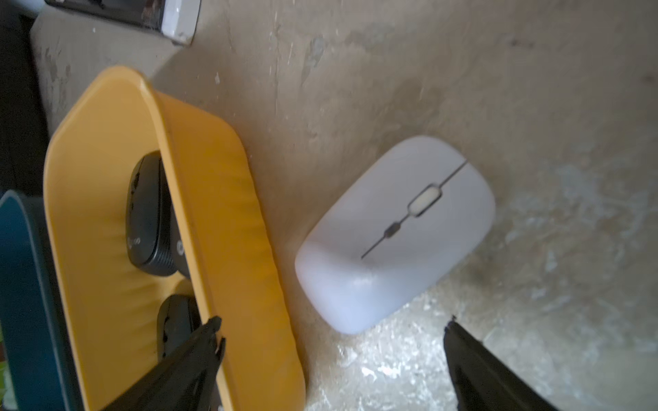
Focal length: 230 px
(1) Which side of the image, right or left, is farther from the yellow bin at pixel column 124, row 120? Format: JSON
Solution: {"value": "right"}
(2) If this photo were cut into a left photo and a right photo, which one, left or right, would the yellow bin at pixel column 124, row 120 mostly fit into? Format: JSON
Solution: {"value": "left"}
